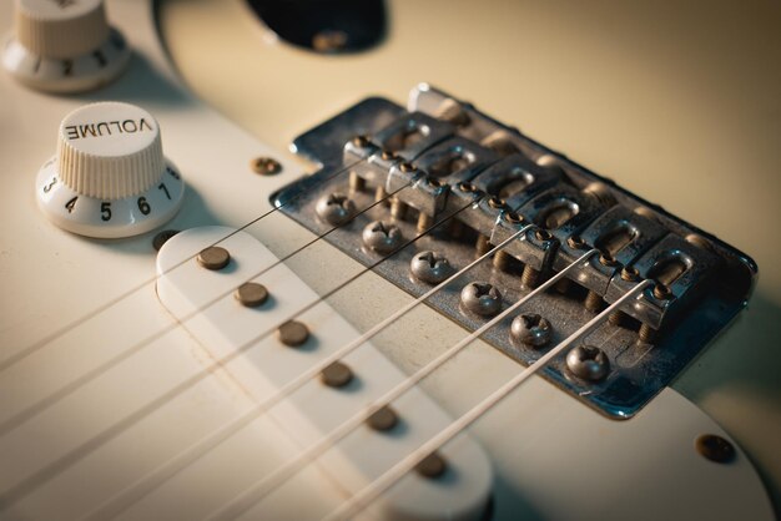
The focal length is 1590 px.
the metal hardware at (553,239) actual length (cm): 8.0
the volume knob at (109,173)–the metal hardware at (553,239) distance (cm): 7.6
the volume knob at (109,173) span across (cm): 2.4
